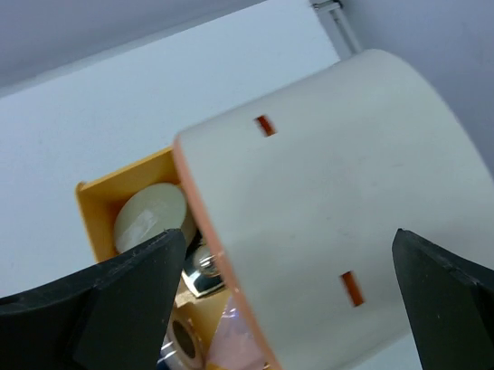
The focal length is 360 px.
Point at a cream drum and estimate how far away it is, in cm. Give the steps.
Pixel: (362, 179)
Opposite edges: (222, 274), (472, 144)
Size in pixels = √((472 - 222)² + (274 - 144)²) = 282 px
Actual size ≈ 16.9 cm
Depth = focal length × actual size / size in pixels = 360 × 16.9 / 282 = 21.6 cm
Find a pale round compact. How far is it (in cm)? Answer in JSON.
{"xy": [149, 215], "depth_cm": 32.0}
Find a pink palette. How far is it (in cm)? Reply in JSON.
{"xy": [237, 349], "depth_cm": 31.6}
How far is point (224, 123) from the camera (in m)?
0.243
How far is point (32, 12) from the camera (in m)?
0.447
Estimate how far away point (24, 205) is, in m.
0.470
